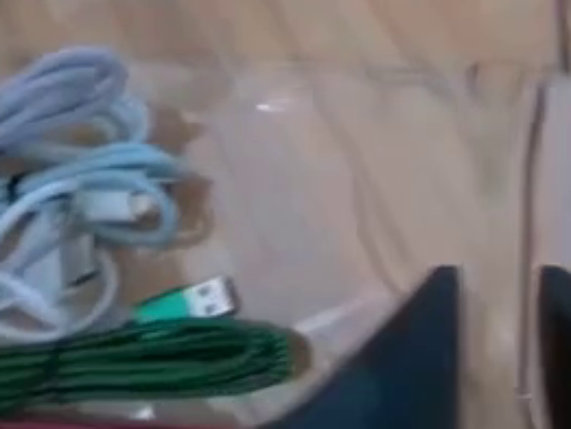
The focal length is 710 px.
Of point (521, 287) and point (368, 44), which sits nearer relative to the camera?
point (521, 287)

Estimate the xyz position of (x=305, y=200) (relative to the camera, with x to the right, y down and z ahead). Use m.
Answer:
(0.008, -0.005, 0.249)

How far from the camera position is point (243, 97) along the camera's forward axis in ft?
0.86

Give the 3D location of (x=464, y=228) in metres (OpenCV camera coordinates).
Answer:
(0.060, 0.005, 0.233)

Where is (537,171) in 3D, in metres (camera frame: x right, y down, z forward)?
(0.085, -0.014, 0.230)

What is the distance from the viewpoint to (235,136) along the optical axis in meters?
0.26

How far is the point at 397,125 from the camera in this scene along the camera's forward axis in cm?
24.6

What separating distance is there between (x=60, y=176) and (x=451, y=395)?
0.19 metres

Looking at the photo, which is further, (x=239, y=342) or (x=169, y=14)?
(x=169, y=14)

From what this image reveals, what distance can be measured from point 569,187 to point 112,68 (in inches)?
6.22

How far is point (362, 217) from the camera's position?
0.798 feet

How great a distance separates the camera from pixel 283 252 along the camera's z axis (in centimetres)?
24.8

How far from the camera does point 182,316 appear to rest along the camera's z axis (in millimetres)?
237

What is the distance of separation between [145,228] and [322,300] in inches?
2.59

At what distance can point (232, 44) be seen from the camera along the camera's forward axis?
26.6cm

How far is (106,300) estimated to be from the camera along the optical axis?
0.791 ft

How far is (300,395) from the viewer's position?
23.5cm

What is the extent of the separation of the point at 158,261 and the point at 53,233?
3.5 centimetres

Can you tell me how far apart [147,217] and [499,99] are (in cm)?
12.8

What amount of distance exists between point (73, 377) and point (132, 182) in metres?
0.06
